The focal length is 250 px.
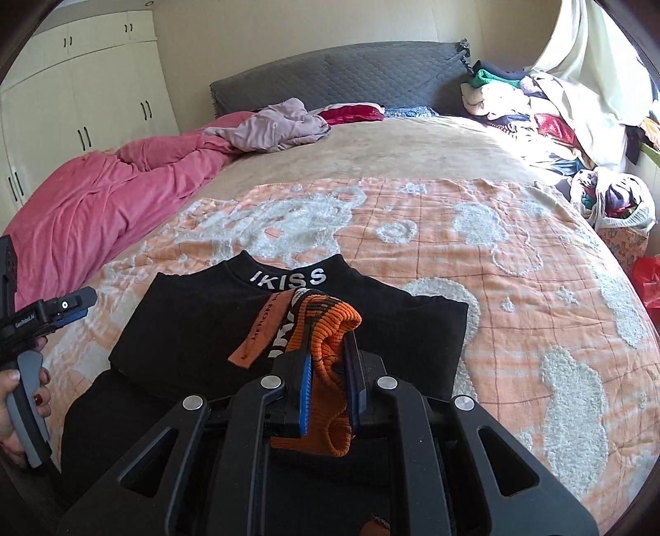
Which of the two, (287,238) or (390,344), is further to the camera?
(287,238)

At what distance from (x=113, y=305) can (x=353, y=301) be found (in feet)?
1.391

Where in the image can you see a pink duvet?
[94,207]

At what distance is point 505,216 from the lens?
1.132 feet

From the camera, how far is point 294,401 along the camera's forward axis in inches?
2.70

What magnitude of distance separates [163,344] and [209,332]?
6.6 centimetres

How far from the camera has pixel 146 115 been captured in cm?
175.1

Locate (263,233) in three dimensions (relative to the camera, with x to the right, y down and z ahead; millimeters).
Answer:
(-105, -59, 402)

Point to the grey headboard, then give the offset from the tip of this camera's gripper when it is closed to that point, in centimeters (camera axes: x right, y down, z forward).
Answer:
(342, 78), offset (10.8, -147.0, 137.0)

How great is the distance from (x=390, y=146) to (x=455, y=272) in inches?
26.10

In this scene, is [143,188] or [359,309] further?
[143,188]

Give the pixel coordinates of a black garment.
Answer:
(288, 321)

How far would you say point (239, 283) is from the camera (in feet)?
0.993

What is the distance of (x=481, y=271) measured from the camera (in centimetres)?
26.3

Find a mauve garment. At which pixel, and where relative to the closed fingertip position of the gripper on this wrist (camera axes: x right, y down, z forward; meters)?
(280, 123), offset (-0.210, -0.682, 0.841)

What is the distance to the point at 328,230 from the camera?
38.8 centimetres

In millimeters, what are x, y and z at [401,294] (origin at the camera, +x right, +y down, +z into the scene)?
(76, 25, 254)

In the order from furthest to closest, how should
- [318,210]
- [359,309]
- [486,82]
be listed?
[486,82] → [318,210] → [359,309]

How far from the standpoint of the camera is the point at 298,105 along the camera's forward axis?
1018mm

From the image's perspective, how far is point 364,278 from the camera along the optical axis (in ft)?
0.905
